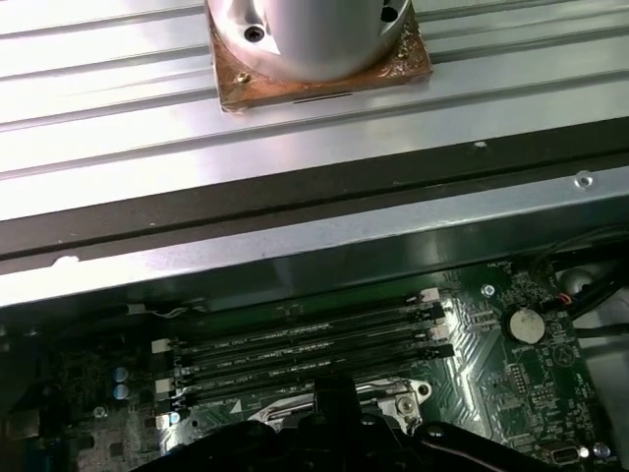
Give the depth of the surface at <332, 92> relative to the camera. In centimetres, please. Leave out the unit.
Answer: 28.8
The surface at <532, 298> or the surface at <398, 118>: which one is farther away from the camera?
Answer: surface at <398, 118>
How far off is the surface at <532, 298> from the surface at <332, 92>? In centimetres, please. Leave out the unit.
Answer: 19.3
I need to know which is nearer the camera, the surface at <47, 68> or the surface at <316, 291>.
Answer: surface at <316, 291>
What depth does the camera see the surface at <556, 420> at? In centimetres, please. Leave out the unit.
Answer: 21.3
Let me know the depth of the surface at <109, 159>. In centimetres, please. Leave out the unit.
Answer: 27.2
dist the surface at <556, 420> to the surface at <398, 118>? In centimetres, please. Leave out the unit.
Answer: 21.4
